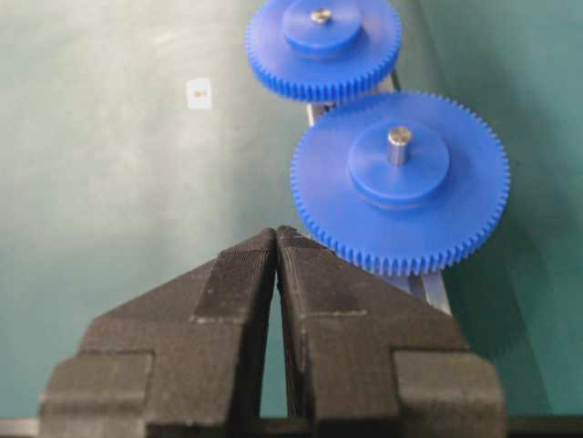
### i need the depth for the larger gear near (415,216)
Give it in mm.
315

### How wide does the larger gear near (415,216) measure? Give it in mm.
118

